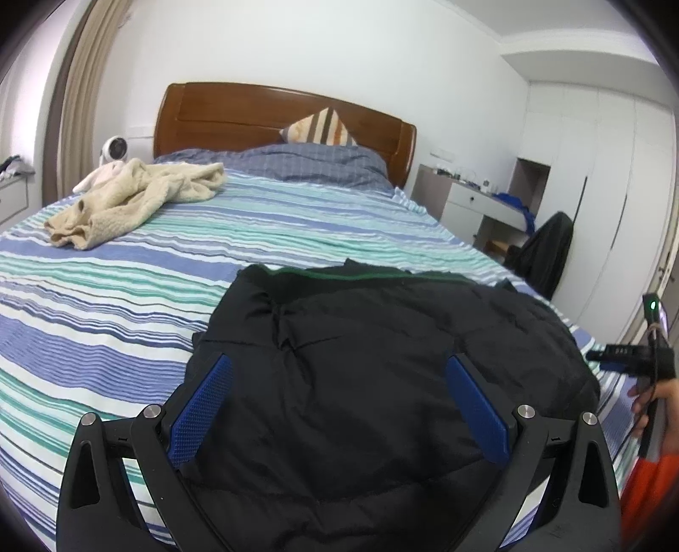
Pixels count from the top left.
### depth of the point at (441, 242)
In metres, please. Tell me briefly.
Close to 0.79 m.

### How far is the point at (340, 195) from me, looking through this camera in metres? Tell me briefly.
Depth: 1.07 m.

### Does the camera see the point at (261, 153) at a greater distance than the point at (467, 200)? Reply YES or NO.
NO

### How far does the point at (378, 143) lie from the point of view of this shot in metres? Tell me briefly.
Roughly 1.62 m from the viewpoint.

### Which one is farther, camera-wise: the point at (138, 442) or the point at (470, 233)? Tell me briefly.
The point at (470, 233), it's more distant.

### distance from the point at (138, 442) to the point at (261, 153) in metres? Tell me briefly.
My estimate is 1.56 m.

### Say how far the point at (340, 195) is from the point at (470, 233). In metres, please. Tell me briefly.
My estimate is 1.23 m.

